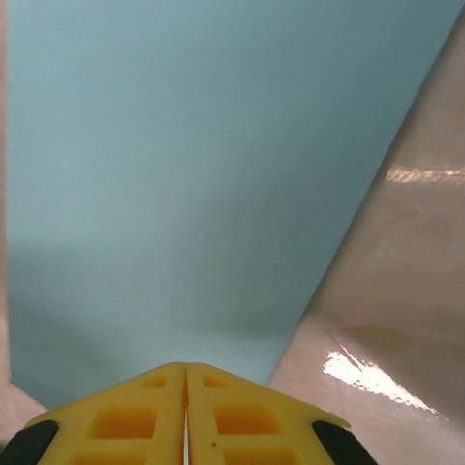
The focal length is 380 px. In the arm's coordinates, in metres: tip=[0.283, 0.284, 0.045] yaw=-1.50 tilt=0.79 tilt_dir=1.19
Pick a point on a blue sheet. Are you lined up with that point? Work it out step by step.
Blue sheet: pixel (199, 142)
Where the gripper would land if it went straight down: (261, 338)
Error right in the image: about -0.023 m
Error up in the image: about 0.061 m
Image right, in the arm's axes = (cos(yaw), sin(yaw)) = (cos(-1.50), sin(-1.50)) = (0.071, -0.997)
Image up, in the arm's axes = (-sin(yaw), cos(yaw)) = (0.997, 0.071)
Move = error right * image right + error up * image up = -0.023 * (0.071, -0.997) + 0.061 * (0.997, 0.071) = (0.059, 0.027) m
Target = tip + move = (0.283, 0.284) + (0.059, 0.027) = (0.342, 0.311) m
Length of the move = sqrt(0.059^2 + 0.027^2) = 0.065 m
Lined up (within 0.02 m)? 0.065 >= 0.02, so no
